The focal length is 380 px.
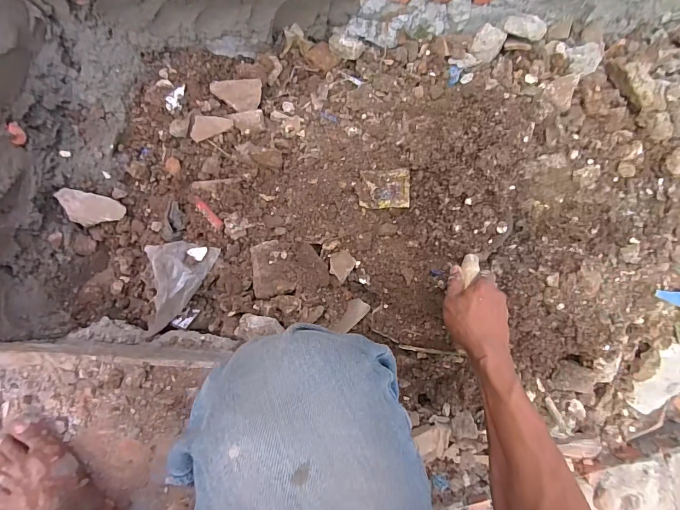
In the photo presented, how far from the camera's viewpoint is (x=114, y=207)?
62.5 centimetres

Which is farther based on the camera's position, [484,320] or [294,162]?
[294,162]

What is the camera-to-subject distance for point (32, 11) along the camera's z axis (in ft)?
1.76

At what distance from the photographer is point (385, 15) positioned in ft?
2.16

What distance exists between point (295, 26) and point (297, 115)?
13.8 cm

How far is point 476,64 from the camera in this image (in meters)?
0.67

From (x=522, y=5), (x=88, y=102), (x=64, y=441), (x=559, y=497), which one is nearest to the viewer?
(x=559, y=497)

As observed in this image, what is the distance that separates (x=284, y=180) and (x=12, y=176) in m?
0.37

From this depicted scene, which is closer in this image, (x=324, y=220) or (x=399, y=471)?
(x=399, y=471)

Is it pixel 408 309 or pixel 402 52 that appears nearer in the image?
pixel 408 309

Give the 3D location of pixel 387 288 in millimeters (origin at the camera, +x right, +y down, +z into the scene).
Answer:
(75, 51, 588)

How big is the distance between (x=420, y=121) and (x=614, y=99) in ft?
1.02

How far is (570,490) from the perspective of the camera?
0.35 m

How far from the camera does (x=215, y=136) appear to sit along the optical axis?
643 mm

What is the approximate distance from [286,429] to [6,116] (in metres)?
0.61

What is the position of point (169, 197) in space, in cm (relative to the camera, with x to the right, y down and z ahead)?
(-28.4, -9.6, 64.7)

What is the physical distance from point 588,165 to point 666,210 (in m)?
0.15

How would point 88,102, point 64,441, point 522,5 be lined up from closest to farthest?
1. point 64,441
2. point 88,102
3. point 522,5

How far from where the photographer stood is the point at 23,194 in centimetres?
55.6

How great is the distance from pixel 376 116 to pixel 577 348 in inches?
19.63

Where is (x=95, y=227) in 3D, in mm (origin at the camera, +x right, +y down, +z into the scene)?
(-392, -44, 624)

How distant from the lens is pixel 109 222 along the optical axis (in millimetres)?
631

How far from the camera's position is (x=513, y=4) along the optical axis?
666 millimetres
